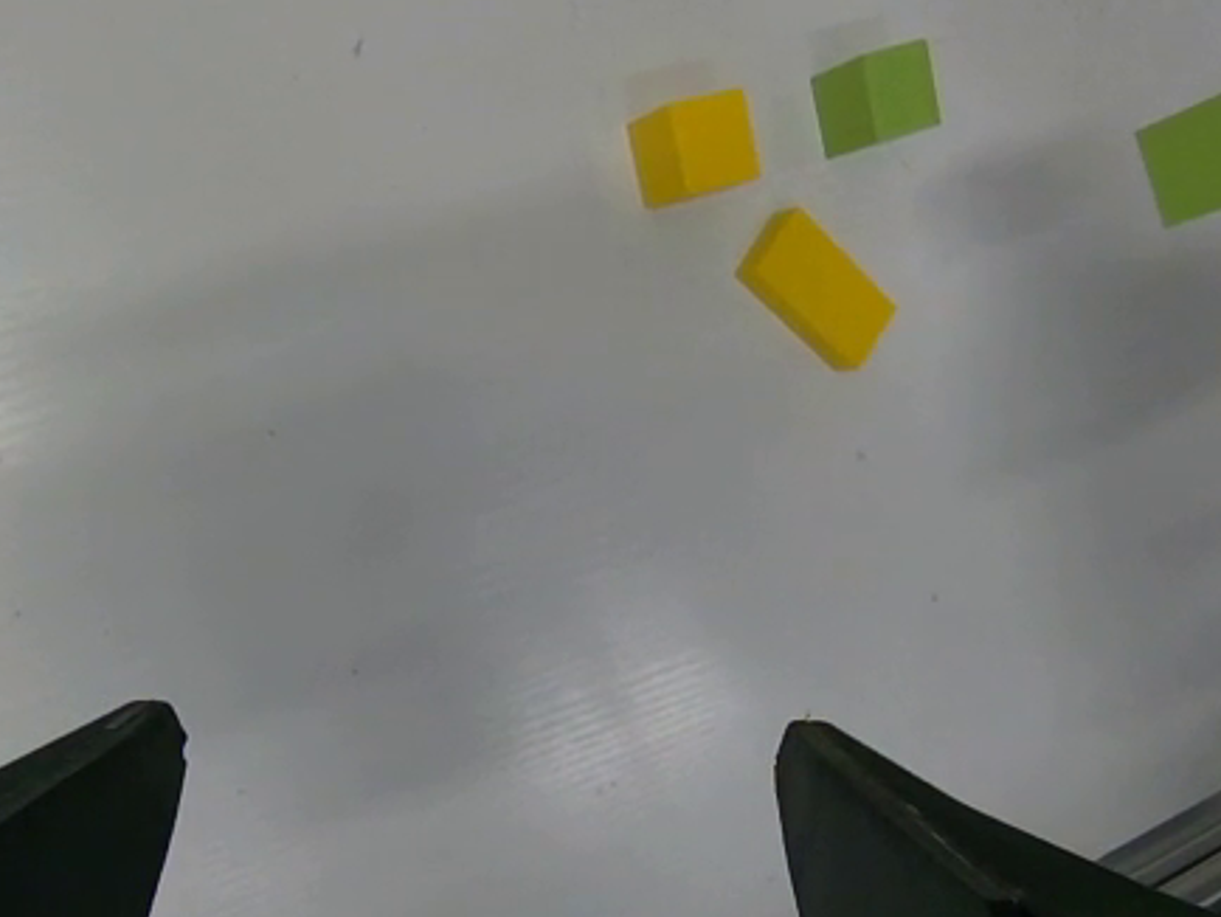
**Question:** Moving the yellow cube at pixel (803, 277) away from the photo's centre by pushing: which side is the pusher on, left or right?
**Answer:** left

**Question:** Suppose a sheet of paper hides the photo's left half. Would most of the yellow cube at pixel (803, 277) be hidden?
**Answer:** no

